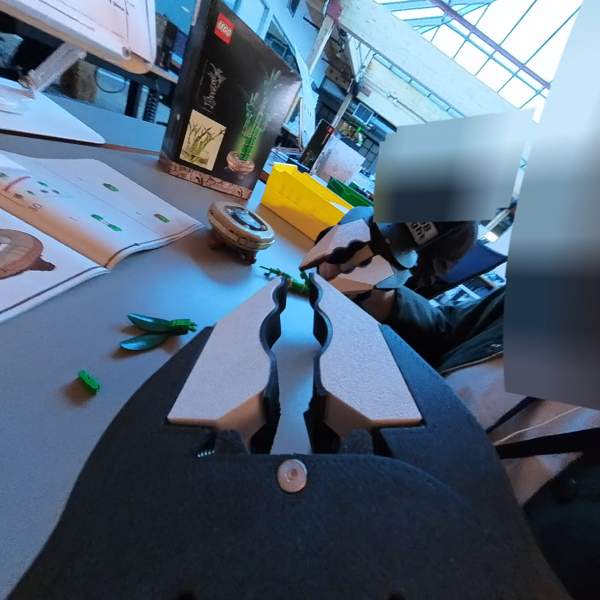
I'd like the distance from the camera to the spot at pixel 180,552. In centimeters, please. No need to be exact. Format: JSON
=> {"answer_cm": 4}
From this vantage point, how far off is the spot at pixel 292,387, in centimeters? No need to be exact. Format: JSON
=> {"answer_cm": 26}
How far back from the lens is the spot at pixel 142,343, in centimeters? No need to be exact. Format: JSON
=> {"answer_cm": 20}
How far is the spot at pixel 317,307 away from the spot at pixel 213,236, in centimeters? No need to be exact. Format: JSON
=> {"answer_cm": 34}
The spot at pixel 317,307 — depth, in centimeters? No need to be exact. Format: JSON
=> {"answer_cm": 11}
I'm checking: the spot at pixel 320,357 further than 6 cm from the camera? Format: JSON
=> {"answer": true}
